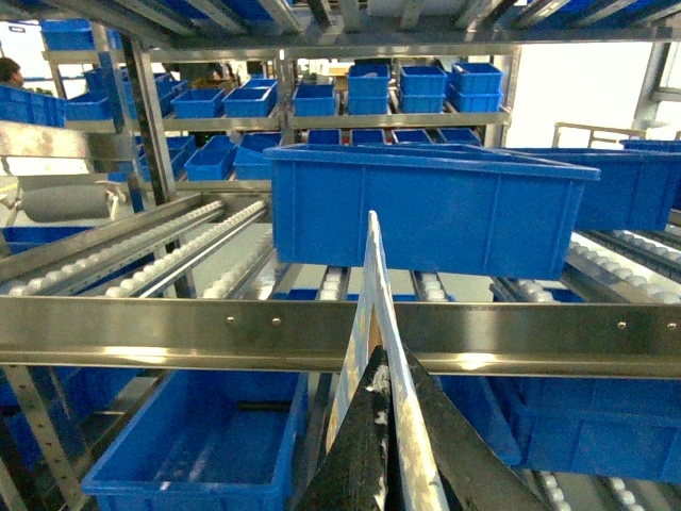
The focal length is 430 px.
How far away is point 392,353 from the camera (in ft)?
0.30

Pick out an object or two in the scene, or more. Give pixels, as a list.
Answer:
- flower gift bag (375, 279)

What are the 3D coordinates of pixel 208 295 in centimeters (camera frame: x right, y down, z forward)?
(-20.1, 4.0, 59.9)

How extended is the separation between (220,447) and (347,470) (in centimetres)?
115.1

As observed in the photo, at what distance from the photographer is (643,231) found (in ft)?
3.31

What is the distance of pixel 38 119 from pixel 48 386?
2.410 ft

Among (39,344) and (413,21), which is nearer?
(39,344)

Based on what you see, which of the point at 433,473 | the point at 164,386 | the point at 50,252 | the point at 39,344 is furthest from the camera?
the point at 164,386

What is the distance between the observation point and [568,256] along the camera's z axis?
28.27 inches

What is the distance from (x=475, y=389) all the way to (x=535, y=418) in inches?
6.89

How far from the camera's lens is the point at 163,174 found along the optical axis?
48.94 inches

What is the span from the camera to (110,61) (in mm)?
1141

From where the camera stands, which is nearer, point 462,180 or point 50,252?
point 462,180

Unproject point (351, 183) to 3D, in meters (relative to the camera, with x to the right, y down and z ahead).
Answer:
(-0.001, -0.123, 0.636)

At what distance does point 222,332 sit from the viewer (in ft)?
1.80

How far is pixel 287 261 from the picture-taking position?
690 mm

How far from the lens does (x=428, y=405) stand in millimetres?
75

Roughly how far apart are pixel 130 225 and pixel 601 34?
4.254 ft
